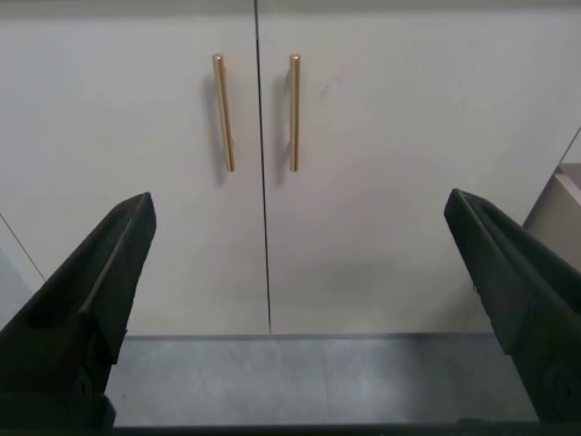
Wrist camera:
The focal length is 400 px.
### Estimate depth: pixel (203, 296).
730 millimetres

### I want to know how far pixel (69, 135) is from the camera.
479 millimetres

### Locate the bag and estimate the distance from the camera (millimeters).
Not in view

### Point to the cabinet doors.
(263, 183)

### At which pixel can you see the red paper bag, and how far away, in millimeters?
Not in view

